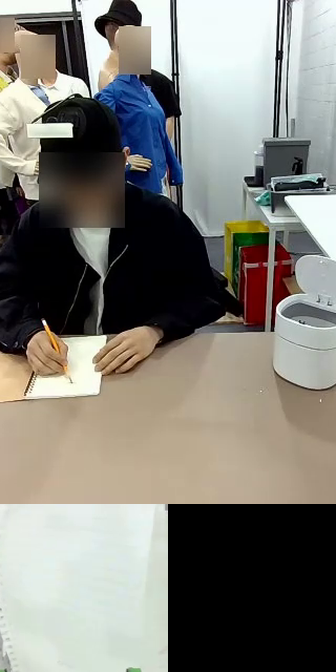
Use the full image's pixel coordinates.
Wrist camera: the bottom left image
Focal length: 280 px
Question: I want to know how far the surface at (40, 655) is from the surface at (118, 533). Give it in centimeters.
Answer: 14.7 cm.

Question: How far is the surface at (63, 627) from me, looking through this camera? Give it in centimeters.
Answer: 27.5 cm.

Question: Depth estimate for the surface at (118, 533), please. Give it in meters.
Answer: 0.248 m.

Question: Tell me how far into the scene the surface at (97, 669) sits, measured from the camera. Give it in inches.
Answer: 11.3 in.

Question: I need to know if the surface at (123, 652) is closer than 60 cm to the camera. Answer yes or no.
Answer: Yes.

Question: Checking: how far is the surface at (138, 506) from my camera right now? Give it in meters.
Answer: 0.240 m.

